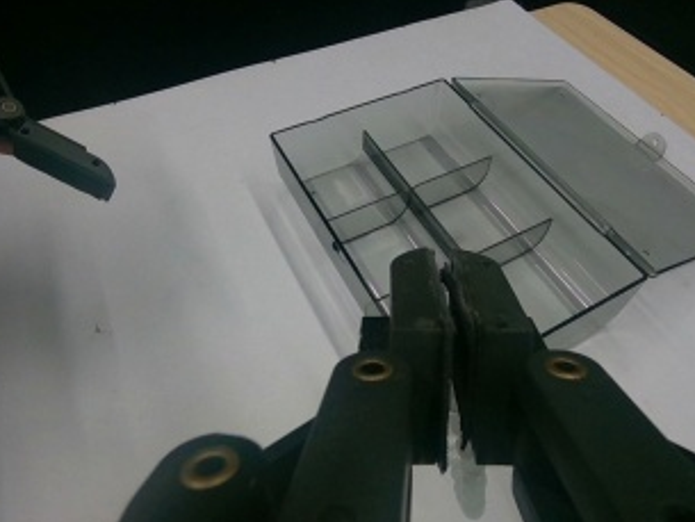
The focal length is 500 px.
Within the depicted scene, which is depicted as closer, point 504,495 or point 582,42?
point 504,495

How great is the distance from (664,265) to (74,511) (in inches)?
12.74

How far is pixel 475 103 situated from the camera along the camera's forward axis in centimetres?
31.1

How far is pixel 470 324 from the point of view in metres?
0.08

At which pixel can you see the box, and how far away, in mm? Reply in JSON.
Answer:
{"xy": [463, 204], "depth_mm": 312}

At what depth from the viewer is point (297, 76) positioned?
0.41m

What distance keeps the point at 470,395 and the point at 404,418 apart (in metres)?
0.02

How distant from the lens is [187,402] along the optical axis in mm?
249

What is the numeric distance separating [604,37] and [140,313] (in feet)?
1.55

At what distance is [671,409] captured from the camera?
227mm

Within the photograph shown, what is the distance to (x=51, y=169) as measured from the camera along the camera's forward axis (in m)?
0.23

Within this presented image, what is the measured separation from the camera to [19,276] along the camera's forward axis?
0.30 meters

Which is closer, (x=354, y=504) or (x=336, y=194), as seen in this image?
(x=354, y=504)

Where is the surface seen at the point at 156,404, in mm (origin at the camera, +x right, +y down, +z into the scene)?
(-92, 70, 250)

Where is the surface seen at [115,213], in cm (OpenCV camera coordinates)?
(-14.5, -3.0, 32.7)

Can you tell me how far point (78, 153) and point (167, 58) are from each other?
0.31 m

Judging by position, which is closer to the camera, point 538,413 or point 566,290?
point 538,413

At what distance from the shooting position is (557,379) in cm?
6.6
